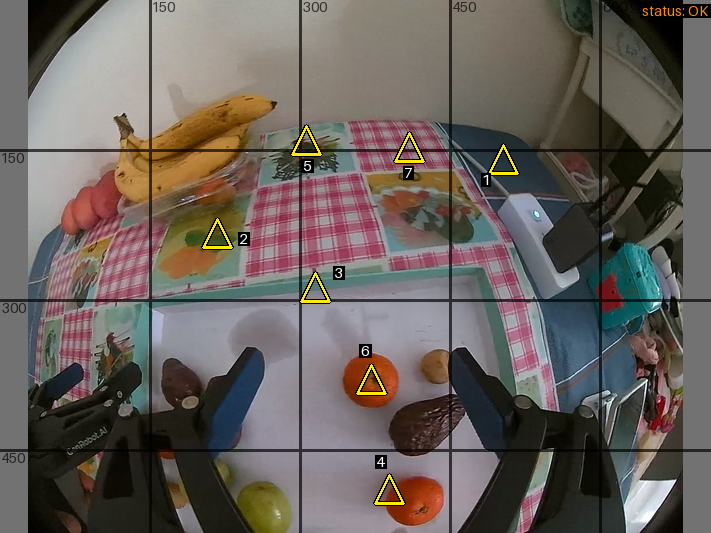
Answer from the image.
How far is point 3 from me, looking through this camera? 18.0 centimetres.
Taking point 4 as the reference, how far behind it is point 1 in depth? 16.2 centimetres.
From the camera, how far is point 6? 14.5 centimetres.
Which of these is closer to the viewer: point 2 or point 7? Point 2.
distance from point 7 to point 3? 23.4 centimetres.
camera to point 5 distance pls 29.7 centimetres.
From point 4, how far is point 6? 9.3 centimetres.
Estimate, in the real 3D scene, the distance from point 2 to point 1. 39.4 centimetres.
